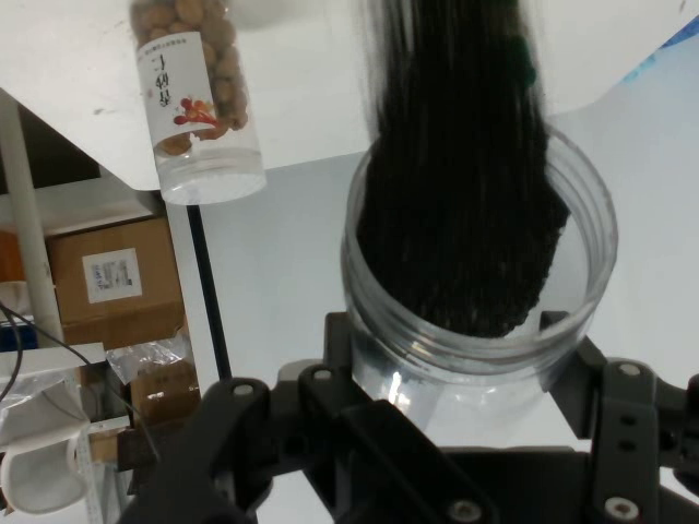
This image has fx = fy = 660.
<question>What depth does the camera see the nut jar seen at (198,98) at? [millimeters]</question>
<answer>about 382 millimeters</answer>
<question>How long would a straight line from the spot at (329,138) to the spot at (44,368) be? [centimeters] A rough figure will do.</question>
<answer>about 51 centimeters</answer>
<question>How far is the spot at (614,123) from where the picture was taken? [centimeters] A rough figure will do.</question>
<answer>about 107 centimeters</answer>
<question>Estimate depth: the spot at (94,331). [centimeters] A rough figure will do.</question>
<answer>about 128 centimeters</answer>
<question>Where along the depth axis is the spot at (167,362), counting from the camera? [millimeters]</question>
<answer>about 1423 millimeters</answer>
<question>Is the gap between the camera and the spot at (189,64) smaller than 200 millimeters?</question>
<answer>no</answer>
